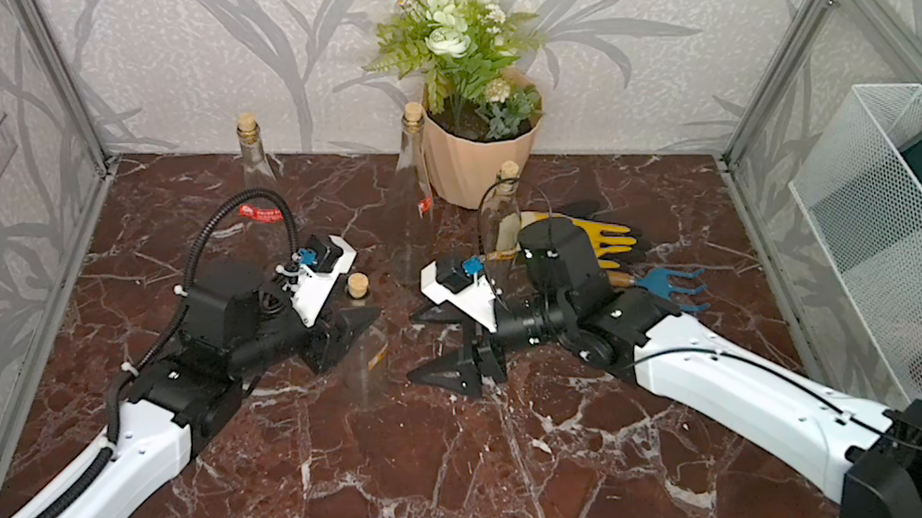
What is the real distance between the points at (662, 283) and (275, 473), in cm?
65.1
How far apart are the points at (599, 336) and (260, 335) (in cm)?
32.4
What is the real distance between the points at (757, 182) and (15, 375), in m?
1.292
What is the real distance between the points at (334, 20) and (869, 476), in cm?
89.1
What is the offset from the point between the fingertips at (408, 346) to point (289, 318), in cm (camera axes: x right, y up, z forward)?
-12.4, 4.1, -5.9
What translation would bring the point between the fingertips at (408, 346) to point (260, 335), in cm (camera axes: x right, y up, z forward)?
-14.9, 2.7, -8.1
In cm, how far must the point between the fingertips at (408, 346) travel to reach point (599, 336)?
22.2
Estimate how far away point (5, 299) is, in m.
0.992
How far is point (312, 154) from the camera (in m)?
1.254
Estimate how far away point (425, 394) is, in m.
0.937
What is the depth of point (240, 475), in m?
0.864
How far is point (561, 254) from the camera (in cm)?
62.7
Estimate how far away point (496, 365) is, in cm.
67.7
